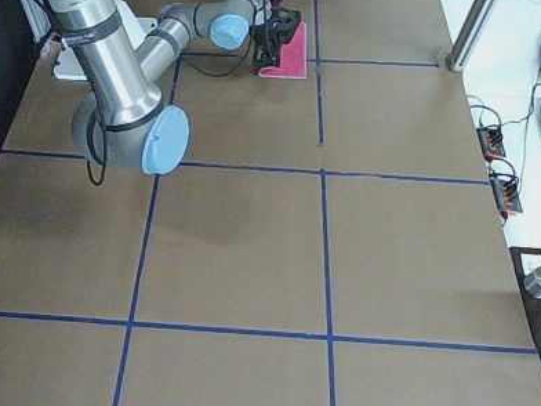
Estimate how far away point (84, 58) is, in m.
0.746
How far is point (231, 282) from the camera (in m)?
1.075
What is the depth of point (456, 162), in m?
1.260
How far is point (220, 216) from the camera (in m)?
1.169
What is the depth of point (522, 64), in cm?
161.6
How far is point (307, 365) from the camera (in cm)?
98.0
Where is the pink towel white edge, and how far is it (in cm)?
(293, 65), 143.5 cm
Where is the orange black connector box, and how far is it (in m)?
(490, 137), 1.381 m
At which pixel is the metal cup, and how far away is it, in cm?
(540, 282), 108.1 cm
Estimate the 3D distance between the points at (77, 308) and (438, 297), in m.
0.743
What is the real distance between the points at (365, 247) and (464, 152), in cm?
39.3
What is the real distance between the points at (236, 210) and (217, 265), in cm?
14.6
